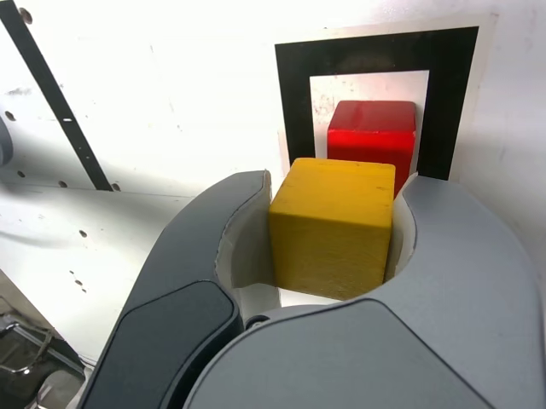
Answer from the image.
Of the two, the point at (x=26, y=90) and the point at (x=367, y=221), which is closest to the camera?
That's the point at (x=367, y=221).

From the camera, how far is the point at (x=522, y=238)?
Somewhere near 20.6 cm.

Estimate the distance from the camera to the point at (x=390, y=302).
Close to 6.2 cm.

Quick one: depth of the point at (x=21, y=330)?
It's 171.9 cm away.

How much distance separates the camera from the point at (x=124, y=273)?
Around 38.6 cm.

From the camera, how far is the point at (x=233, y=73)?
It's about 19.8 cm away.

